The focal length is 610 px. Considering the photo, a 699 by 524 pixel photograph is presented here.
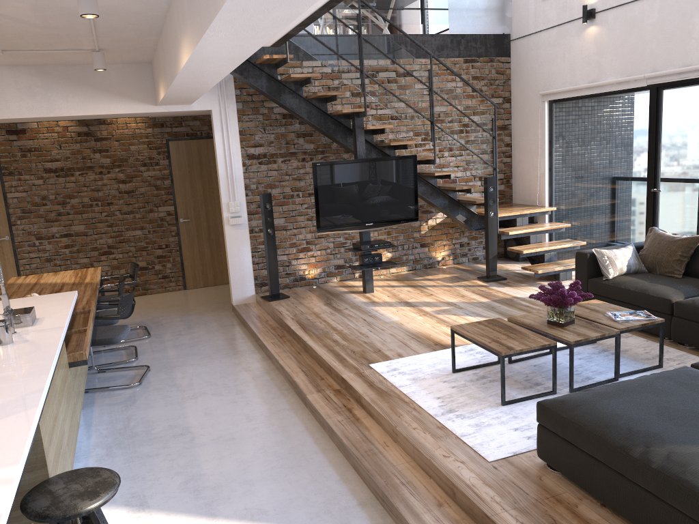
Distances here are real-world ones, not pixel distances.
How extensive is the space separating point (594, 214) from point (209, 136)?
5.16 metres

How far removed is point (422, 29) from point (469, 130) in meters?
4.08

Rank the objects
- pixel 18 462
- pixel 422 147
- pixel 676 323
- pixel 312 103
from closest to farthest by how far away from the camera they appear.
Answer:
pixel 18 462, pixel 676 323, pixel 312 103, pixel 422 147

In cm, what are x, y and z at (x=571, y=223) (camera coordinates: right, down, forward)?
(271, -58, 738)

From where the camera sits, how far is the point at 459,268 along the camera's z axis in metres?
7.90

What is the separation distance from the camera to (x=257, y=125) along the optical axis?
6.95 m

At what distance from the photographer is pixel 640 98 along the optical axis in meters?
6.18

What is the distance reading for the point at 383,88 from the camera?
639cm

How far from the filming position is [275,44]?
5840mm

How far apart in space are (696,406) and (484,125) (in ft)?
15.5

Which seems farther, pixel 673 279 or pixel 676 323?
pixel 673 279

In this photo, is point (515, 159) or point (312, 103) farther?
point (515, 159)

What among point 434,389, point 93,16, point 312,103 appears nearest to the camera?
point 93,16

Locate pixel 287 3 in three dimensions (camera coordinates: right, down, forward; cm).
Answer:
(-25, -107, 241)

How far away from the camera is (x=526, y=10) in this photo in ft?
24.7

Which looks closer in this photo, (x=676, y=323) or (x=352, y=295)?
(x=676, y=323)

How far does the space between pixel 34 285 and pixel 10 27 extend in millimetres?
2435

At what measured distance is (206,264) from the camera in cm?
874

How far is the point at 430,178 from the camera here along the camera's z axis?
23.7 feet

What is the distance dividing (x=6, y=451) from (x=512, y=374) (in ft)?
10.4

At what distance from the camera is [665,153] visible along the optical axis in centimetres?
601

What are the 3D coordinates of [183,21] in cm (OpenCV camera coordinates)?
(-98, -148, 357)

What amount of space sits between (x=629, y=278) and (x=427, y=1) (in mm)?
4387
